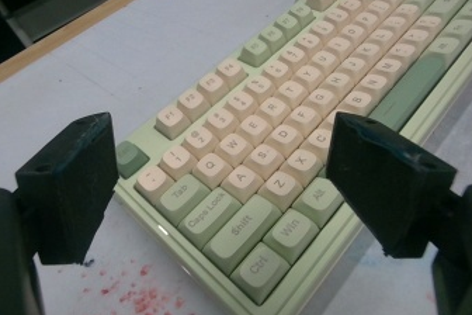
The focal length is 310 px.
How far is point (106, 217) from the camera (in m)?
0.206
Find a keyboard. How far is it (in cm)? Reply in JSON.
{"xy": [374, 49], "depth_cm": 20.8}
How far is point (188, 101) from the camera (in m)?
0.203
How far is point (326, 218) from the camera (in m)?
0.149
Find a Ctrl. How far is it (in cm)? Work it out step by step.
Location: (257, 276)
Edges: (244, 291), (276, 255)
Size in pixels = √((276 − 244)² + (291 − 255)²) = 48 px
Real size ≈ 2.1 cm
Distance = focal length × real size ÷ size in pixels = 310 × 2.1 ÷ 48 = 13.6 cm
